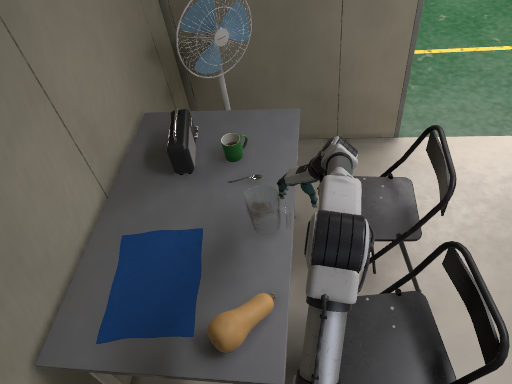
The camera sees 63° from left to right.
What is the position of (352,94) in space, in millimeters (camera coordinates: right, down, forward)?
(587, -593, 2521)

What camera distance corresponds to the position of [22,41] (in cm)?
120.2

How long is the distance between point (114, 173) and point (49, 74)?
51.7 cm

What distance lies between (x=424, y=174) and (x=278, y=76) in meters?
1.060

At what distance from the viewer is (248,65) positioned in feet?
8.019

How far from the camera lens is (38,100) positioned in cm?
127.1

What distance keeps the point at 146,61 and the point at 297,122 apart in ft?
2.726

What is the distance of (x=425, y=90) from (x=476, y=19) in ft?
3.749

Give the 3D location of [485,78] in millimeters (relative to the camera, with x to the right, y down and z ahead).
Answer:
(1681, -831, 3037)

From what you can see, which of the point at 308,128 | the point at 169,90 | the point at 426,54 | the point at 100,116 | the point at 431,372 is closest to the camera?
the point at 431,372

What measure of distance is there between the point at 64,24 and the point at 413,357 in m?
1.624

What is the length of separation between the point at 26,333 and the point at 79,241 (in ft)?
1.184

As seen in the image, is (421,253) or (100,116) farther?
(421,253)

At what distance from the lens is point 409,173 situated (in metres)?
2.523

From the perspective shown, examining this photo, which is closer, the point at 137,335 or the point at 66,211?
the point at 137,335

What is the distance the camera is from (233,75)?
2.507 meters

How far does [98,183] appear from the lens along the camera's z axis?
63.85 inches

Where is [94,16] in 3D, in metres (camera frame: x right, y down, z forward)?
(-0.616, -0.670, 1.582)

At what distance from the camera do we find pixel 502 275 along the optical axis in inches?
79.78

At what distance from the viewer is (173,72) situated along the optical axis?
7.970 ft

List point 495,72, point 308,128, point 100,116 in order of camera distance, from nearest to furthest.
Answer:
point 100,116 < point 308,128 < point 495,72

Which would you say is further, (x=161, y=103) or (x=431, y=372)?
(x=161, y=103)

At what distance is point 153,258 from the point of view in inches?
56.89
